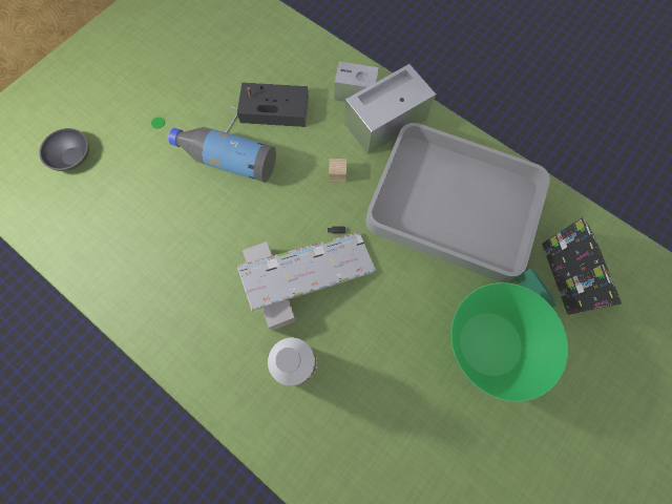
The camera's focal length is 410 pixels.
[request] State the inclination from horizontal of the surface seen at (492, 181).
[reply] 0°.
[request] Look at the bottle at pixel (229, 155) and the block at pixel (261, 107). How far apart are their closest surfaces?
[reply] 4.9 cm.
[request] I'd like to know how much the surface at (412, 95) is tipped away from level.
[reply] 0°.
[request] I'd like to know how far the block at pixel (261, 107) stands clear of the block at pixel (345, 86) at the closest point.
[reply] 5.0 cm.
